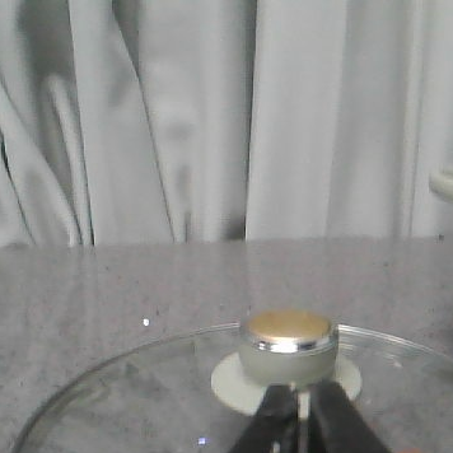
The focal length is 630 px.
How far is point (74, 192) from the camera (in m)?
0.62
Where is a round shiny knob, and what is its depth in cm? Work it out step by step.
Location: (289, 346)
Edge pixels: (239, 347), (337, 347)
Size in pixels = 337 - 239 = 98 px
Real size: about 4.4 cm
Depth = focal length * real size / size in pixels = 630 * 4.4 / 98 = 28.3 cm
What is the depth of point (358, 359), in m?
0.40
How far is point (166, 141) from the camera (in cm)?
63.0
